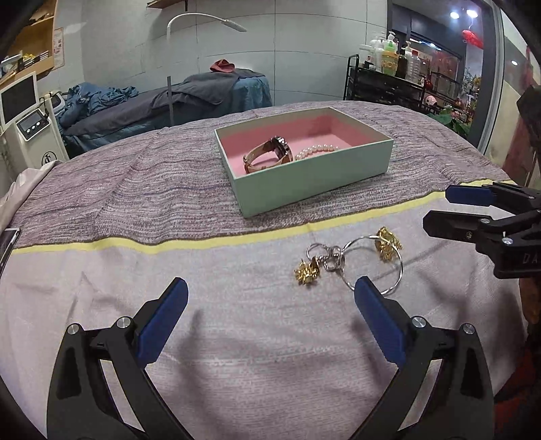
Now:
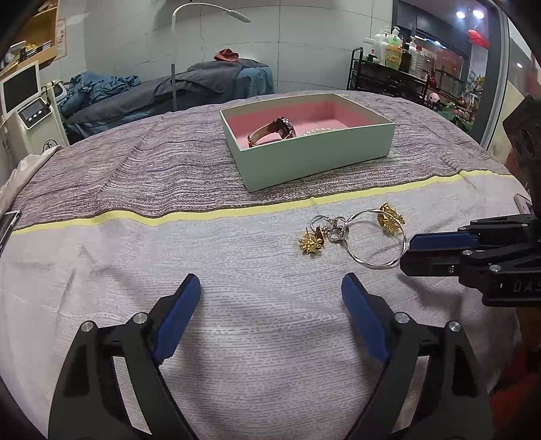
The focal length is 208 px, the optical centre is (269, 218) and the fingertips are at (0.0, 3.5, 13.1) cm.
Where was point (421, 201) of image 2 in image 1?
[419, 222]
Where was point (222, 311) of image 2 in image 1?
[219, 344]
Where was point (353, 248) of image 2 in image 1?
[349, 277]
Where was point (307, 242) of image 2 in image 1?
[302, 272]
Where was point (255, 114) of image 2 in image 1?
[251, 133]
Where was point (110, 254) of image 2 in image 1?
[109, 283]
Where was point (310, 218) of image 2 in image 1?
[306, 246]
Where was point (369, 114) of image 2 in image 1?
[366, 129]
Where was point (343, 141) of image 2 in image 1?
[340, 162]
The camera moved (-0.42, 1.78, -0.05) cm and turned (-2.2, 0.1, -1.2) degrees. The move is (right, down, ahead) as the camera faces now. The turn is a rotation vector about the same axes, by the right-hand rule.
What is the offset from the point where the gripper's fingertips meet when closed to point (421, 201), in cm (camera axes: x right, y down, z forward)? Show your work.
Same point in image 1: (419, 222)
Lens distortion: too large to triangulate
Depth ≈ 17.7 cm
Right of the camera ≈ 16.0 cm
Down from the camera ≈ -1.8 cm
Offset = (right, down, depth) - fingertips = (16.0, -1.8, 17.7) - (0.0, 3.5, 13.1) = (16.0, -5.3, 4.6) cm
Between the fingers? no
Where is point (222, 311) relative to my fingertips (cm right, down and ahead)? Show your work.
Same point in image 1: (219, 344)
Lens distortion: too large to triangulate
Depth ≈ 11.1 cm
Right of the camera ≈ -2.7 cm
Down from the camera ≈ 5.4 cm
Offset = (right, down, depth) - fingertips = (-2.7, 5.4, 11.1) - (0.0, 3.5, 13.1) = (-2.7, 1.9, -2.0) cm
Between the fingers? maybe
